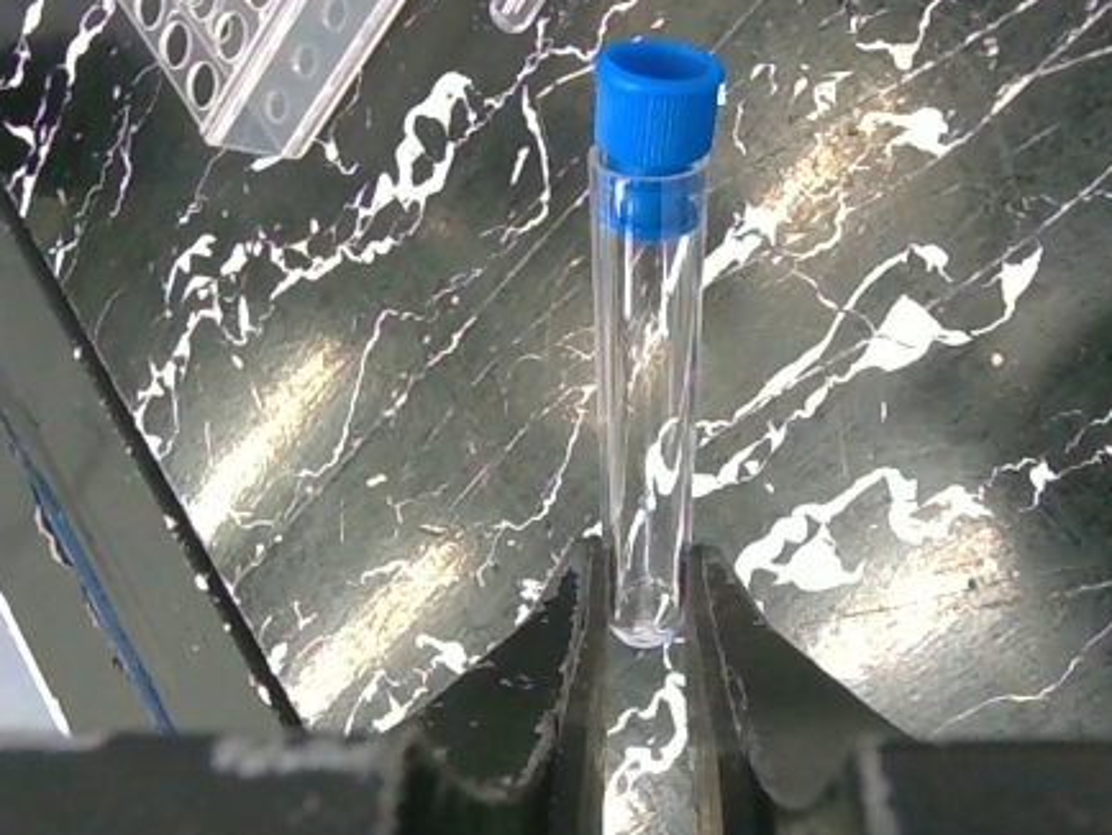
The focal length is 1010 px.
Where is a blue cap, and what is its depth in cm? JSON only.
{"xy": [654, 88], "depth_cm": 9.6}
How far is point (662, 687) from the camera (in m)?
0.283
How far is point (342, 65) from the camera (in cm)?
31.3
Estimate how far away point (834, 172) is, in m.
0.245
